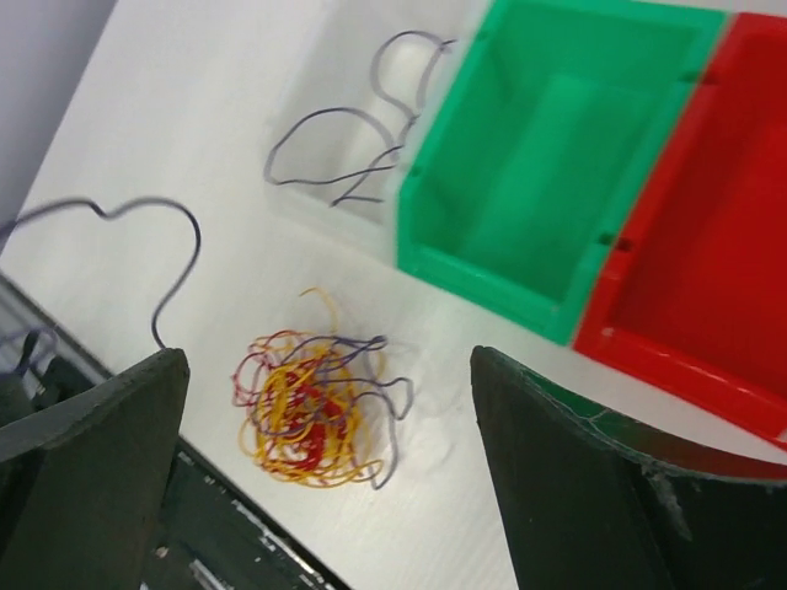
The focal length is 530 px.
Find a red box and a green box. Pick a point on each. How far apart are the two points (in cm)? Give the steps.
Red box: at (718, 318), depth ≈ 30.2 cm
Green box: at (581, 70), depth ≈ 34.5 cm
Gap in the image plane ≈ 17.1 cm
Depth gap = 34.5 - 30.2 = 4.3 cm
Straight-line distance = sqrt(gap in the image plane^2 + depth gap^2) = sqrt(17.1^2 + 4.3^2) = 17.6 cm
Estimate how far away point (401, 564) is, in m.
0.363
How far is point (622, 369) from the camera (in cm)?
28.7
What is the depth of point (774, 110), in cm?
29.8
